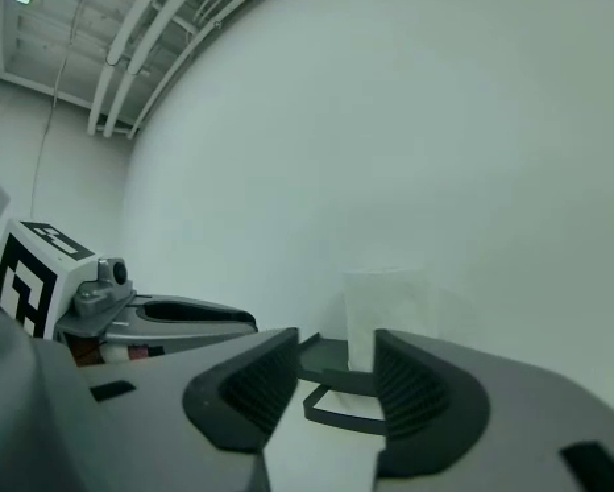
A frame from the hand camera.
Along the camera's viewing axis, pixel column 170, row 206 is 70 centimeters out.
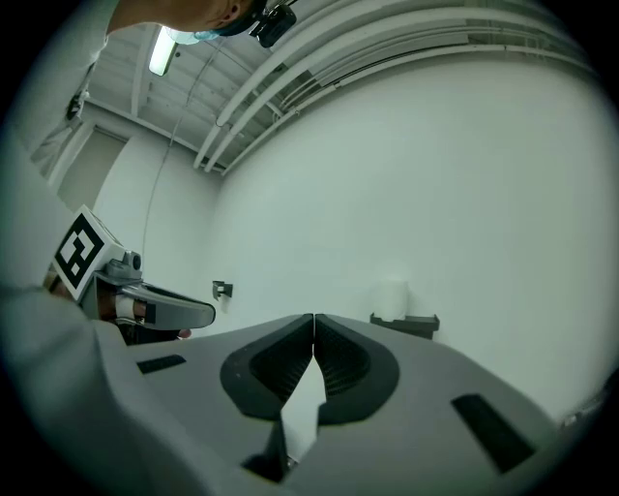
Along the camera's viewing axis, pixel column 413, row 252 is 40 centimeters out.
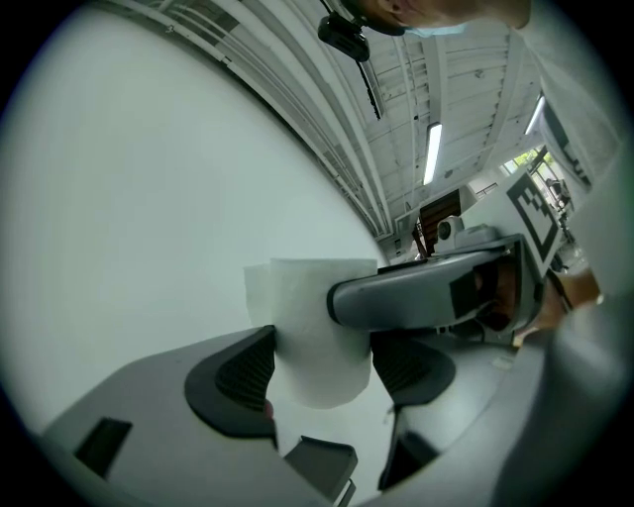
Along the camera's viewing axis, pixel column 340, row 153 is 136 centimeters out.
